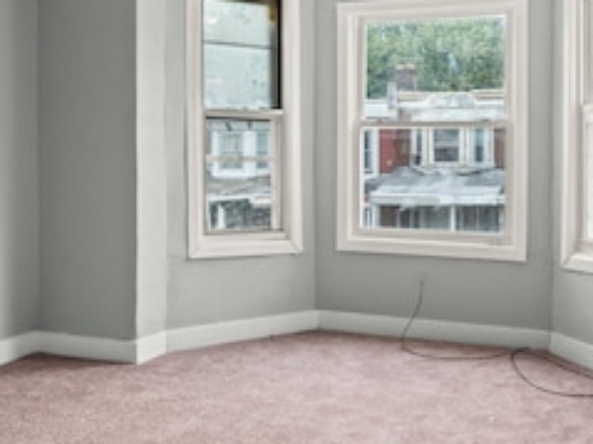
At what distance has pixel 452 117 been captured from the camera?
15.9 ft

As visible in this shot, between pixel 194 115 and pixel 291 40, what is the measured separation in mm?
826

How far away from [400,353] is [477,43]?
197 cm

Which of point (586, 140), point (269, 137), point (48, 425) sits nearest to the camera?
point (48, 425)

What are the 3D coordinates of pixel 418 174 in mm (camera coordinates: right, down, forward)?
(796, -314, 4987)

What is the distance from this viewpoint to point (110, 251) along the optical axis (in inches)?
174

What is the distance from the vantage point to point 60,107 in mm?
4508

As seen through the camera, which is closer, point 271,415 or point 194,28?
point 271,415

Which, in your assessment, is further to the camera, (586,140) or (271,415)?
(586,140)

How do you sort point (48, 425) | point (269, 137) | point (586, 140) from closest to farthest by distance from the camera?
point (48, 425)
point (586, 140)
point (269, 137)

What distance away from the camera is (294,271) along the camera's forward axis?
5108 mm

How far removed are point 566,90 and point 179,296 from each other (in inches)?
101

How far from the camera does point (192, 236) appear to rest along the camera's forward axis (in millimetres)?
4708

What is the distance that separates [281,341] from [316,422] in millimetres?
1486

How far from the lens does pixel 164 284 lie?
15.1 ft

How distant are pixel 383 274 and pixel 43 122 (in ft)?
7.51

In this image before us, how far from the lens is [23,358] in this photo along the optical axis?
14.8 ft

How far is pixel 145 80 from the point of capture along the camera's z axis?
172 inches

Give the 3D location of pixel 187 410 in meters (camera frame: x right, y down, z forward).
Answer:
(-0.49, 0.85, 3.61)

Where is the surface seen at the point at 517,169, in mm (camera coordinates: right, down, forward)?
(1338, -321, 4609)

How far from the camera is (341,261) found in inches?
202

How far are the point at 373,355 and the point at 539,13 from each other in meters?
2.25
